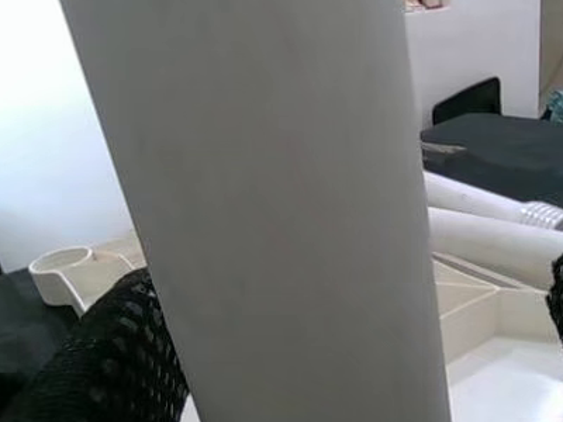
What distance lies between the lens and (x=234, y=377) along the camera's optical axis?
6.3cm

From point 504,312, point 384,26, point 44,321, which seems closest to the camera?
point 384,26

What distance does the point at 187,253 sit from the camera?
6.1cm

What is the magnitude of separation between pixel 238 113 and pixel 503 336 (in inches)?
12.59

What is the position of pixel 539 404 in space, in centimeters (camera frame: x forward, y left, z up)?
(26.0, -12.9, -9.6)

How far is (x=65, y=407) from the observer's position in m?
0.062

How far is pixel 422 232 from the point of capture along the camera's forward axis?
64 mm

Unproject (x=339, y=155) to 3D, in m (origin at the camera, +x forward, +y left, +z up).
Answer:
(0.055, -0.006, 0.005)

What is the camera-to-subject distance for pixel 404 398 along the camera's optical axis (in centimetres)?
6.4

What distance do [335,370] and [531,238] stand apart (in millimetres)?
356

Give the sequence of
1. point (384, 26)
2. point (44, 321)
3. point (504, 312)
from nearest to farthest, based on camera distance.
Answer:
point (384, 26), point (504, 312), point (44, 321)

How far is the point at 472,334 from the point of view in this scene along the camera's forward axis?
0.328 metres

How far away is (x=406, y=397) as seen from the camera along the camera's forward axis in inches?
2.51

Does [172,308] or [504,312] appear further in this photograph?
[504,312]

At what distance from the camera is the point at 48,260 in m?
0.546

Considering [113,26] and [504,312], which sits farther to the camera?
[504,312]

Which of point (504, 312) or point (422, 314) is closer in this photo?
point (422, 314)

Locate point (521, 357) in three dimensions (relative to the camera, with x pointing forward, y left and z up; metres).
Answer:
(0.303, -0.138, -0.084)

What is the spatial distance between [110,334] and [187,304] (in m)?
0.015

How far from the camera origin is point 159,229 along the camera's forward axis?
0.063 metres

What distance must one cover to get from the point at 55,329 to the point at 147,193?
46.5 centimetres

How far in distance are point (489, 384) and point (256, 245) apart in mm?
268
